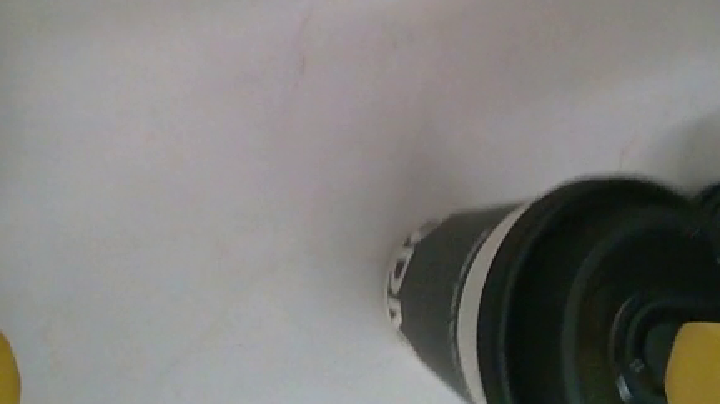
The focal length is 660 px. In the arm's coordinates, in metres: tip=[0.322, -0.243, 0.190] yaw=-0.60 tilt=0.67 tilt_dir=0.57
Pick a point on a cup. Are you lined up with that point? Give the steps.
Cup: pixel (579, 336)
Spot straight below the gripper: (211, 273)
Offset right in the image ≈ 0.073 m
Offset up in the image ≈ -0.008 m
Image right, in the arm's axes = (cos(yaw), sin(yaw)) = (cos(-0.60), sin(-0.60)) = (0.825, -0.565)
Image up, in the arm's axes = (-sin(yaw), cos(yaw)) = (0.565, 0.825)
Move = offset right × image right + offset up × image up = 0.073 × (0.825, -0.565) + (-0.008) × (0.565, 0.825) = (0.056, -0.048) m
Target = tip + move = (0.322, -0.243) + (0.056, -0.048) = (0.378, -0.291) m
Distance to move = √(0.056² + (-0.048)²) = 0.074 m
Lined up (within 0.02 m)? 0.074 ≥ 0.02, so no
